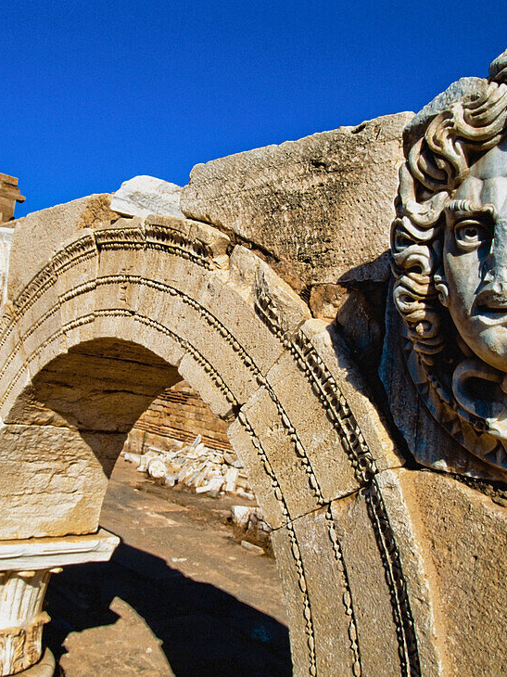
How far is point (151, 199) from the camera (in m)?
2.969
